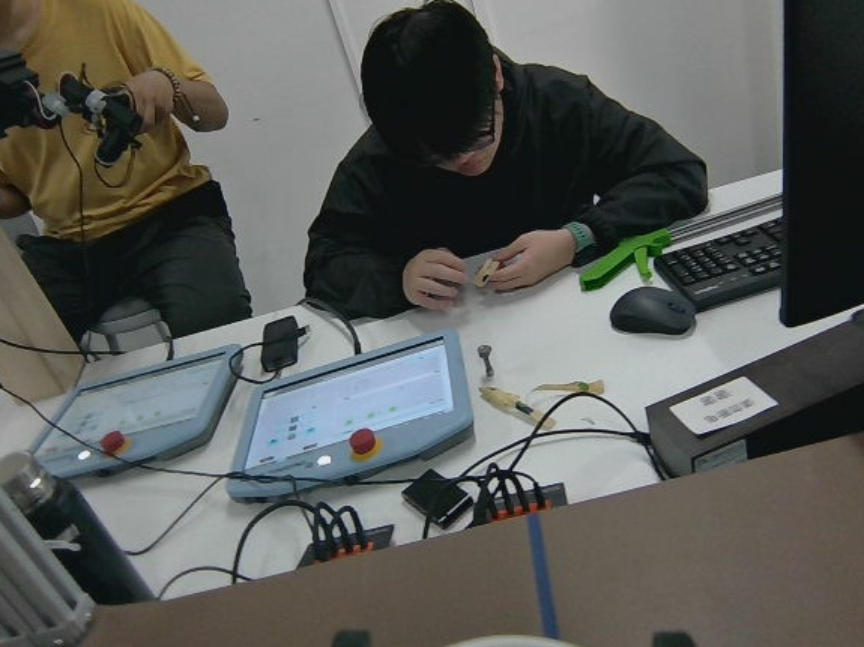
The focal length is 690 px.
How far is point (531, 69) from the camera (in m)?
1.164
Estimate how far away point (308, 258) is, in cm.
121.7
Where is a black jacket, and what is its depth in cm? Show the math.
Position in the image: (574, 150)
Edges: (312, 223), (660, 126)
Span in pixels = √((660 − 312)² + (223 − 126)²) = 361 px
Real span ≈ 60.6 cm
Distance = focal length × real span / span in pixels = 690 × 60.6 / 361 = 115.8 cm
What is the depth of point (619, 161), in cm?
110.6
